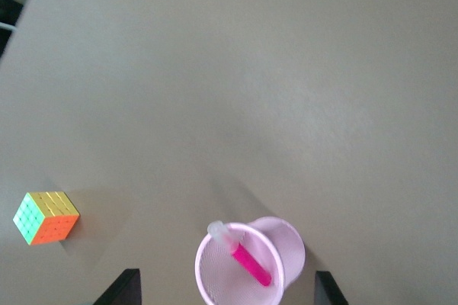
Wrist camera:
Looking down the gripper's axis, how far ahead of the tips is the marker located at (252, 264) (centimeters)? 14.0 cm more.
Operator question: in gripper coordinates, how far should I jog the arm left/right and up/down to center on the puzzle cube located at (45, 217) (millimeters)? To line the gripper up with the puzzle cube located at (45, 217) in its own frame, it should move 294 mm left and 25 mm down.
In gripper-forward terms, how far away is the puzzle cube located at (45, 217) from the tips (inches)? The puzzle cube located at (45, 217) is 10.9 in ahead.
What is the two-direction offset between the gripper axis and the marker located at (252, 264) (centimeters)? Aligning the claw with the marker located at (252, 264) in the tool frame takes 1.7 cm right and 4.2 cm down.
